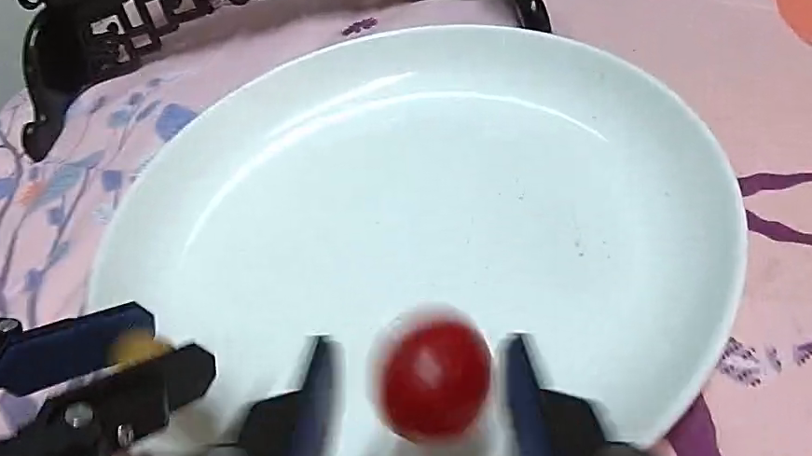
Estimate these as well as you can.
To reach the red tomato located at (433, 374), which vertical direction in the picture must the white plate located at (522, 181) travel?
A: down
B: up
A
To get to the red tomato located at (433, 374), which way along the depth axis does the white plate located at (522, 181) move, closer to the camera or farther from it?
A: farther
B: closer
B
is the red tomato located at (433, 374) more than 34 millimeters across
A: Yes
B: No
B
